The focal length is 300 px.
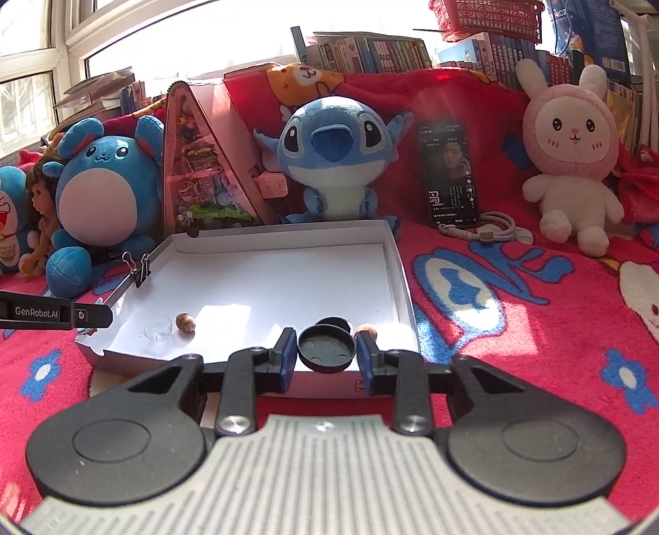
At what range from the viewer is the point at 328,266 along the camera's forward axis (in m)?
0.352

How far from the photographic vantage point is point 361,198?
1.283ft

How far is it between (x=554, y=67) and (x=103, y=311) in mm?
717

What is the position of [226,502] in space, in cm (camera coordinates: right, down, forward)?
(-1.5, 3.8, 3.5)

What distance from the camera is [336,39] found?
0.431 meters

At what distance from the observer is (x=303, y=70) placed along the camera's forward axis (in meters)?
0.412

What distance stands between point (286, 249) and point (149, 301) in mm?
185

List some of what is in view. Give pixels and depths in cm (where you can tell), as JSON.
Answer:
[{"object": "black cap", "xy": [335, 323]}, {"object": "clear round lid", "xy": [157, 328]}, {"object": "brown nut", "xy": [185, 322], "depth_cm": 26.4}, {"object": "phone", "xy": [451, 173], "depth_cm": 41.8}, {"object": "black round lid", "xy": [326, 350], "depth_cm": 14.7}, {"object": "pink rabbit", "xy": [573, 165], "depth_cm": 31.7}]

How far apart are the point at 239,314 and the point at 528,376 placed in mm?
267

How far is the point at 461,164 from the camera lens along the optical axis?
1.359ft

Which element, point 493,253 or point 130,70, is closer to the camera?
point 493,253

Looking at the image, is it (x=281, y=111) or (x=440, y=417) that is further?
(x=281, y=111)

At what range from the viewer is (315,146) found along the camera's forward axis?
34.4 cm

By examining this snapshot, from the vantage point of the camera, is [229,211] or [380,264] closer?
[380,264]

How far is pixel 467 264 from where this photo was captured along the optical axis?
13.15 inches

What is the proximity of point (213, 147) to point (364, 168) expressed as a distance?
8.13 inches

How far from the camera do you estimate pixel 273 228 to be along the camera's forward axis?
0.388m

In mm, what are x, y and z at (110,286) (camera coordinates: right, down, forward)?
(-299, 34, 351)
